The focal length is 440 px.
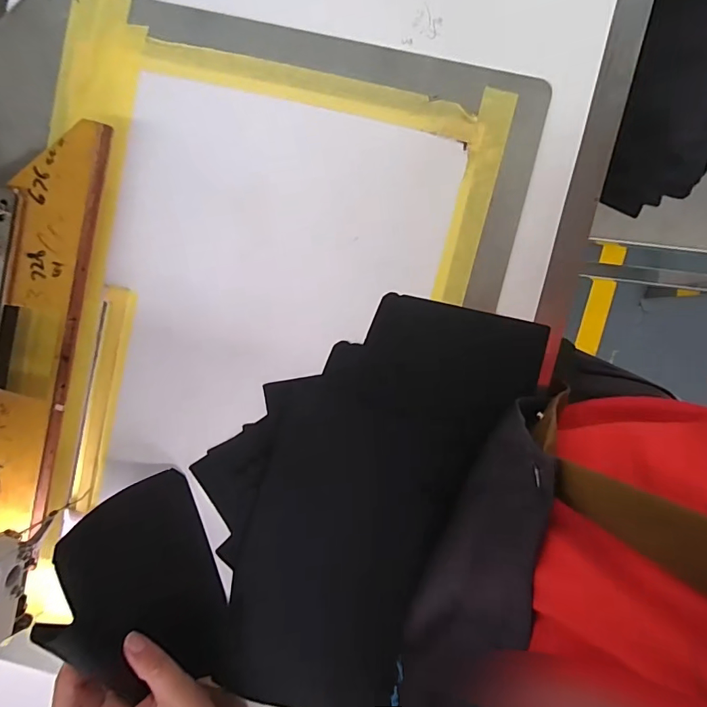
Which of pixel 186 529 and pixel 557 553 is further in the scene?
pixel 186 529

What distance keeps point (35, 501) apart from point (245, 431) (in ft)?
0.53

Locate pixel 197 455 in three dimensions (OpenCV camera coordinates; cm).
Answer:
(-12.3, 8.1, 34.4)

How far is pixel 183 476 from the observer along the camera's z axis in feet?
1.13

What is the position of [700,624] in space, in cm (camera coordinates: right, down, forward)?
(12.5, 9.8, 16.0)

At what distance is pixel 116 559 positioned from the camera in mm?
292

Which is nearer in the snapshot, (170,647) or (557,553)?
(557,553)

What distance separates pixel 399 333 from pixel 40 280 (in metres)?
0.26

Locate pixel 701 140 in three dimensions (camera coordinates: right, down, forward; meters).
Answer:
(0.411, -0.252, 0.533)

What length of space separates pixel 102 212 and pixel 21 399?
0.15 m

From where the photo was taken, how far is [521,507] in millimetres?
235

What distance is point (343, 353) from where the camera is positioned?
1.106 ft

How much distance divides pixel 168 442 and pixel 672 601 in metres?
0.32

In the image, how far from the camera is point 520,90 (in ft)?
1.04

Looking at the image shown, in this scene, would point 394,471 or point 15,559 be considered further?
point 394,471

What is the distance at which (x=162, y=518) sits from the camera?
325 millimetres

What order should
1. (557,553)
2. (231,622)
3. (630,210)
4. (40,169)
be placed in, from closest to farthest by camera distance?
(557,553) < (40,169) < (231,622) < (630,210)

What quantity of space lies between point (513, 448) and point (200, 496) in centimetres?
24.1

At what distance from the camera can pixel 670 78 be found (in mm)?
489

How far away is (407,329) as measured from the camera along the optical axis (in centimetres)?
33.6

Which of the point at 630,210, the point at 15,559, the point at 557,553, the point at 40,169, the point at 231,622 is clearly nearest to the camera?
the point at 557,553

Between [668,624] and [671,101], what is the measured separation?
0.56 meters

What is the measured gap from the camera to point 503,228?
32.5cm
